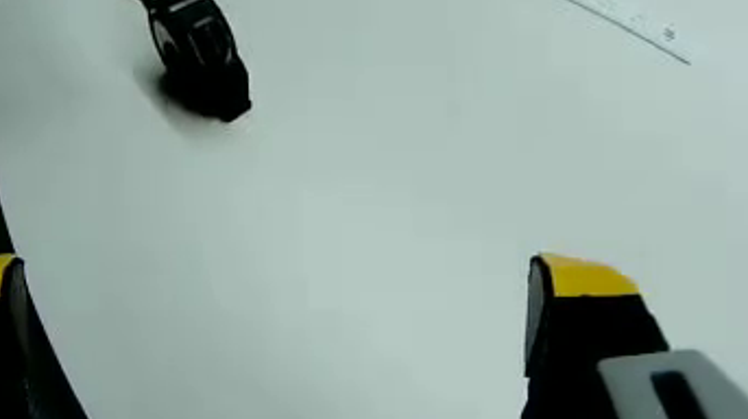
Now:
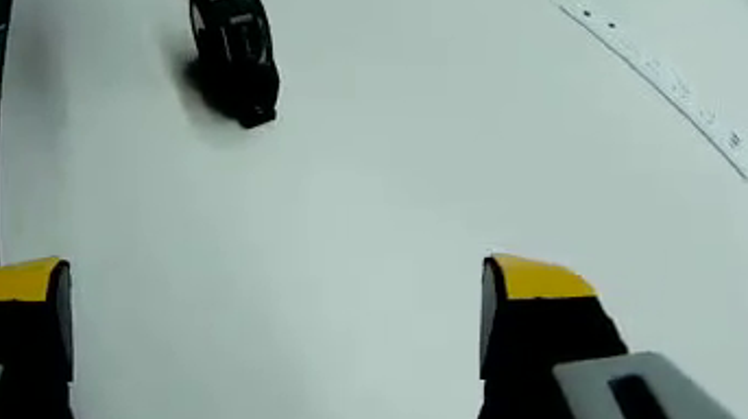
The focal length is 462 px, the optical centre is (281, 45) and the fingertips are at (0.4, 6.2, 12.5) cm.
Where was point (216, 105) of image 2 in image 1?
[193, 108]
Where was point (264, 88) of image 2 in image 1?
[236, 83]
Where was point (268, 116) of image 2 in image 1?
[244, 107]
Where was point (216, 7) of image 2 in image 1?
[178, 17]
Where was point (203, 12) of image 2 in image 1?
[167, 24]
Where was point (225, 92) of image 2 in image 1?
[198, 94]
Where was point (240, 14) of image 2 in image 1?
[201, 18]
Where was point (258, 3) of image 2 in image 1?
[214, 6]
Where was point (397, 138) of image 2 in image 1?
[365, 102]
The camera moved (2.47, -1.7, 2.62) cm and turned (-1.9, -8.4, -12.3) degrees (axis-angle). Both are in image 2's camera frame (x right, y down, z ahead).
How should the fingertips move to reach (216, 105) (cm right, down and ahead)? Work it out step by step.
Match in image 1: (193, 108)
Lens distortion: small
With the camera's turn undone = (193, 108) rotated by (1.9, 8.4, 12.3) degrees = (252, 79)
Disparity in x = 252 - 216 = 36 px
Pixels from centre = 252 - 281 = -29 px
Depth = (focal length * move right - pixels from centre * move ahead) / disparity = (462 * 2.47 - (-29) * 2.62) / 36 = (1141.14 - (-75.98)) / 36 = 1217.12 / 36 = 33.8 cm
Right of the camera = (x - centre x) * depth / focal length = (216 - 281) * 33.8 / 462 = -4.8 cm
Down from the camera = (y - centre y) * depth / focal length = (105 - 45) * 33.8 / 462 = 4.4 cm
From the fingertips = (right, down, depth) - fingertips = (-4.8, 4.4, 33.8) - (0.4, 6.2, 12.5) = (-5.2, -1.8, 21.3) cm
Between the fingers? no
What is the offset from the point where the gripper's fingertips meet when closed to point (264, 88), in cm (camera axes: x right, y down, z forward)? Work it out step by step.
Match in image 1: (236, 83)
Lens distortion: small
With the camera's turn undone = (236, 83) rotated by (1.9, 8.4, 12.3) degrees = (298, 64)
Disparity in x = 298 - 264 = 34 px
Pixels from centre = 298 - 281 = 17 px
Depth = (focal length * move right - pixels from centre * move ahead) / disparity = (462 * 2.47 - 17 * 2.62) / 34 = (1141.14 - 44.54) / 34 = 1096.6 / 34 = 32.3 cm
Right of the camera = (x - centre x) * depth / focal length = (264 - 281) * 32.3 / 462 = -1.2 cm
Down from the camera = (y - centre y) * depth / focal length = (88 - 45) * 32.3 / 462 = 3.0 cm
From the fingertips = (right, down, depth) - fingertips = (-1.2, 3.0, 32.3) - (0.4, 6.2, 12.5) = (-1.6, -3.2, 19.8) cm
Between the fingers? no
